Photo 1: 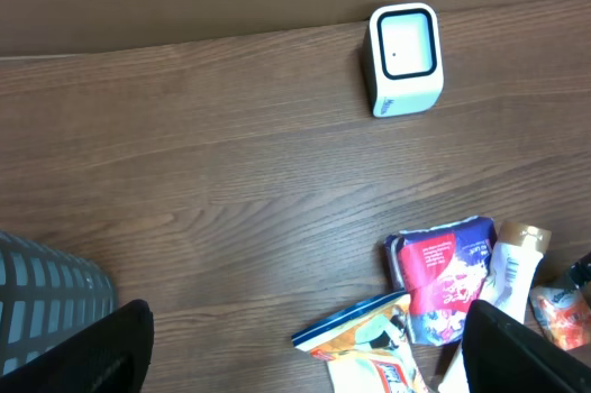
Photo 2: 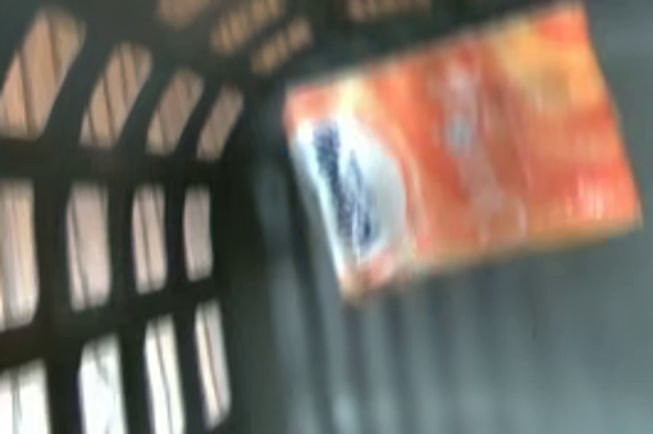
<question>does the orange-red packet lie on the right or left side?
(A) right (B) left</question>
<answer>A</answer>
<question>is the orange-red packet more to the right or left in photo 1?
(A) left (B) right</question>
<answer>B</answer>
